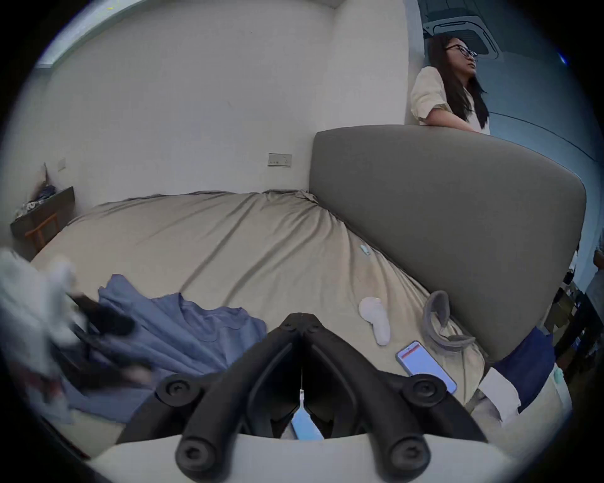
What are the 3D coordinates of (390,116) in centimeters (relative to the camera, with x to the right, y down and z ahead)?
(37.7, -53.7, 58.1)

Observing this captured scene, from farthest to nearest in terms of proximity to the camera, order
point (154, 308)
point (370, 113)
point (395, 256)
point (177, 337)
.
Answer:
point (370, 113) > point (395, 256) > point (154, 308) > point (177, 337)

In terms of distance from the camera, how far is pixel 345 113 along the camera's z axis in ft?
2.91

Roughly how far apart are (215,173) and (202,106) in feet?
1.68

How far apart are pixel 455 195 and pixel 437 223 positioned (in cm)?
10.1

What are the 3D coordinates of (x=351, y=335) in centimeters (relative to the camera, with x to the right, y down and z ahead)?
(10.8, 20.5, 34.6)

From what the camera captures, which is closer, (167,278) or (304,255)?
(167,278)

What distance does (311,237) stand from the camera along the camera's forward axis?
73.1cm

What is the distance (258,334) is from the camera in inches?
12.62

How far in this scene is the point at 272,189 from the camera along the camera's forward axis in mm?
1346

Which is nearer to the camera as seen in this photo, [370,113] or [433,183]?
[433,183]

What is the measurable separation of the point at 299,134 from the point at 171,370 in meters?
1.44

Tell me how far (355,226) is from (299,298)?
52.3 centimetres

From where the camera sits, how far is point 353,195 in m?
0.82

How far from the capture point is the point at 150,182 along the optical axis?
0.98m

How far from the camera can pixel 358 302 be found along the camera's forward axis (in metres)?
0.43

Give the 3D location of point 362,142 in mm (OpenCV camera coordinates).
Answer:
(272, -446, 698)

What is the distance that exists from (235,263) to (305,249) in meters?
0.25

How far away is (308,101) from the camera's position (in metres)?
1.07

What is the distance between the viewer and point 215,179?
1.17m

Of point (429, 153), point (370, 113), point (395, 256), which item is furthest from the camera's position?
point (370, 113)

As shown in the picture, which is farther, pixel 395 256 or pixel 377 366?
pixel 395 256

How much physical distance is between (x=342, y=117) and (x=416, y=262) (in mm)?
943
